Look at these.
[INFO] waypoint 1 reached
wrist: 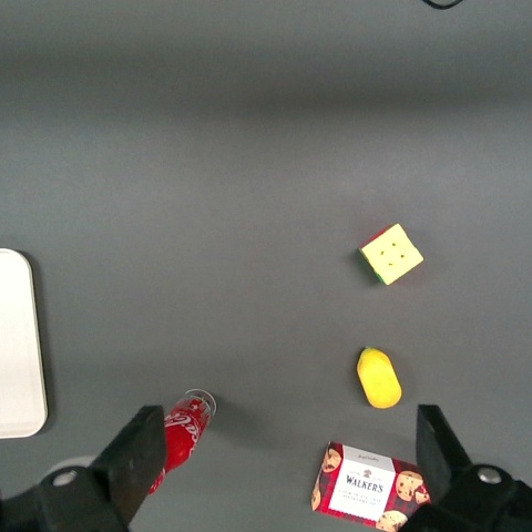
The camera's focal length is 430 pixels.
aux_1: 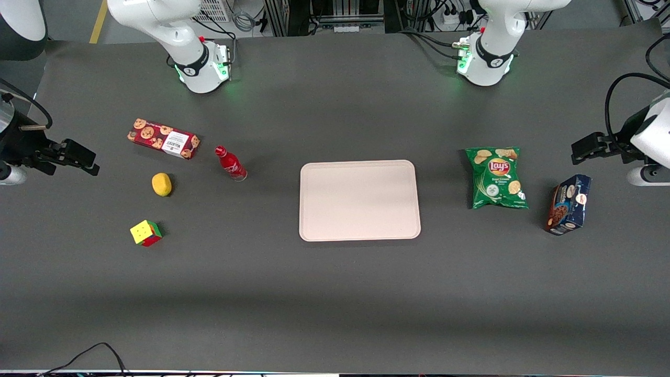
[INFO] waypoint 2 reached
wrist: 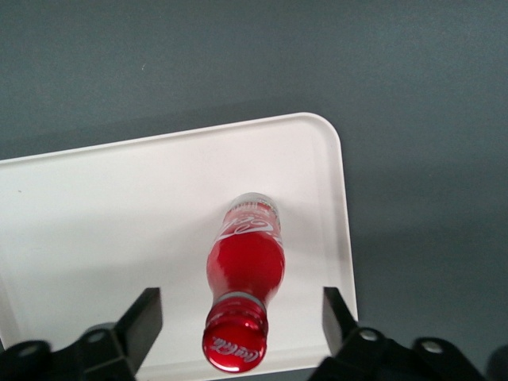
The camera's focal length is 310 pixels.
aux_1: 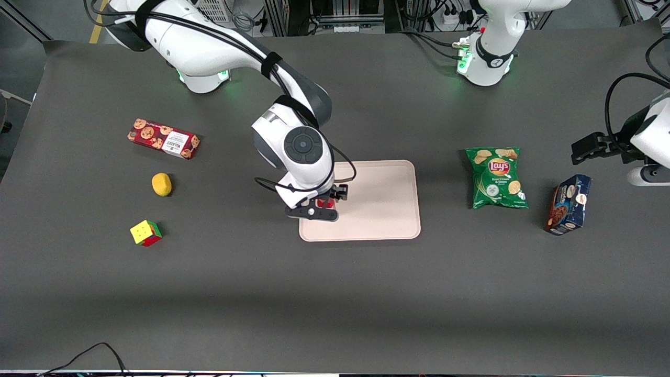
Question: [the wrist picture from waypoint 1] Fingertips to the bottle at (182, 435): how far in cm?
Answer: 39.5 cm

